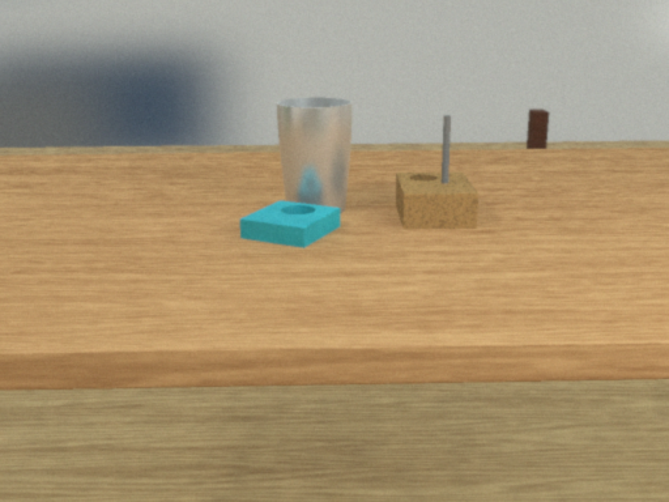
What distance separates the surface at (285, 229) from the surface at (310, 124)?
12.1 centimeters.
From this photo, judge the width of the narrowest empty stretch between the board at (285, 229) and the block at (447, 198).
6.2 centimeters.
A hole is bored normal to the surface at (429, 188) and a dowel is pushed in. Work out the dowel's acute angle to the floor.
88 degrees.
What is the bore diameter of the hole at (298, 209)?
3.4 centimeters.
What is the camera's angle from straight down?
72 degrees.
